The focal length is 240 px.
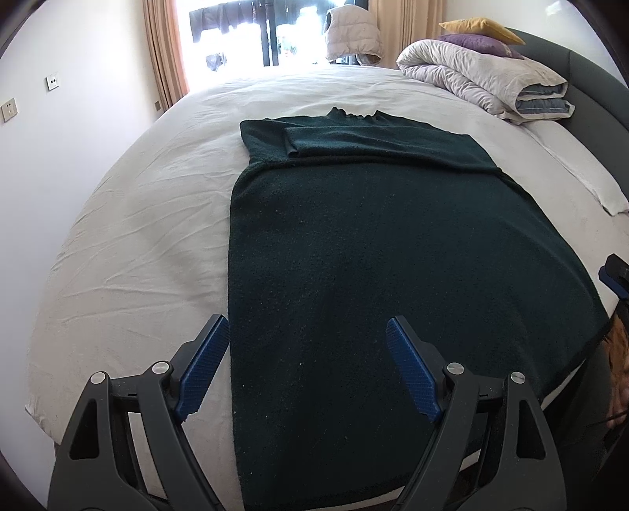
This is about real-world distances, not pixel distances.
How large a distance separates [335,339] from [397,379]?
52 millimetres

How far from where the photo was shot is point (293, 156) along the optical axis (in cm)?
30.3

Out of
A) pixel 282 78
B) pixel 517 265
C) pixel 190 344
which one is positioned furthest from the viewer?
pixel 282 78

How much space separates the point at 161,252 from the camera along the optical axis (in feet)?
0.722

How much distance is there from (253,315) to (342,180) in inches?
7.39

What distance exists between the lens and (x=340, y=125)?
1.323 ft

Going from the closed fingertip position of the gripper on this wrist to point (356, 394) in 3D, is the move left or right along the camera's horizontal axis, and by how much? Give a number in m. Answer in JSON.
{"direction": "right", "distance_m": 0.031}

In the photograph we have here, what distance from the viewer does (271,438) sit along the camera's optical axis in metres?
0.117

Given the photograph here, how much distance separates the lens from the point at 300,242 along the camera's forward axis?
215 mm

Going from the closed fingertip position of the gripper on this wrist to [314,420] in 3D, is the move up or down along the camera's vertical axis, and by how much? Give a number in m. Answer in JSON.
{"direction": "down", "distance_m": 0.067}

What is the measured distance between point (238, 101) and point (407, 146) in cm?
51.5

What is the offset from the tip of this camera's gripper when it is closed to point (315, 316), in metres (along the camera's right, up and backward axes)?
(0.004, -0.009, -0.039)

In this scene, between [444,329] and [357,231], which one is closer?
[444,329]

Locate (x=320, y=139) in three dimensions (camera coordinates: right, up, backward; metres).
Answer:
(0.017, 0.175, -0.338)

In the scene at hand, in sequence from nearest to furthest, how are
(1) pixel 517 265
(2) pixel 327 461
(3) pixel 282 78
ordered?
(2) pixel 327 461
(1) pixel 517 265
(3) pixel 282 78

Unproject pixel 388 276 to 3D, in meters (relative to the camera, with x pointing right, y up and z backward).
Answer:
(0.066, -0.017, -0.193)

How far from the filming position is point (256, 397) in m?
0.135

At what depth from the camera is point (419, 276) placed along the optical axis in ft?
0.632

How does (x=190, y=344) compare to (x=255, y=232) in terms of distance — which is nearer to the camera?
(x=190, y=344)

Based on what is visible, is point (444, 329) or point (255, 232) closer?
point (444, 329)

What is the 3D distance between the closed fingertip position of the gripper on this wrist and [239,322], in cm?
6.5

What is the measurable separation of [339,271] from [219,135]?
1.241 feet

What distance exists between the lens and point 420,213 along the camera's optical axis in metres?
0.244

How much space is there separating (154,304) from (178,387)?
158 mm

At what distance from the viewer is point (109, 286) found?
0.631ft

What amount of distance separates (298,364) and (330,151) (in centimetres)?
26.5

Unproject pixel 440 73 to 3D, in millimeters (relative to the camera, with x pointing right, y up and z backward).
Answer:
(738, 1024, -924)
